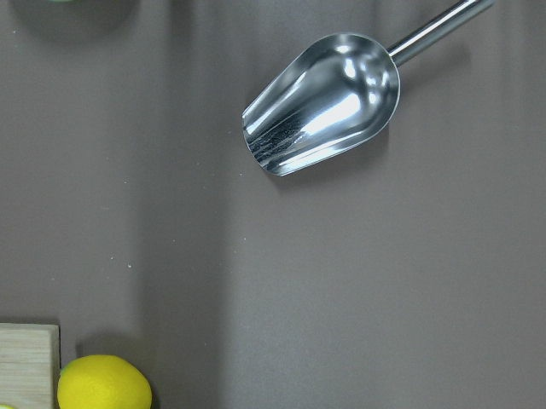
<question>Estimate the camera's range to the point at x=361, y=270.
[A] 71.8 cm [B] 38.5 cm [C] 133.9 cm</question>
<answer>[B] 38.5 cm</answer>
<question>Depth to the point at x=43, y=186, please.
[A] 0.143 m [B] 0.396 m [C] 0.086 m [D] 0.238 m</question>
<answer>[B] 0.396 m</answer>
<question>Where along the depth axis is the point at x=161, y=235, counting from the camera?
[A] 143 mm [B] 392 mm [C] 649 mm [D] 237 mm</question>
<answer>[B] 392 mm</answer>
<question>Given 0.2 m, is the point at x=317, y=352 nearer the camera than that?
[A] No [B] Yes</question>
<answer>[A] No</answer>
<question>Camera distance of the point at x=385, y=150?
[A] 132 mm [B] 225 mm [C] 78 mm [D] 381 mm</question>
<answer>[D] 381 mm</answer>
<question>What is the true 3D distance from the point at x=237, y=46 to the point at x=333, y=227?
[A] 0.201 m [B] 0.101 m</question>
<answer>[A] 0.201 m</answer>
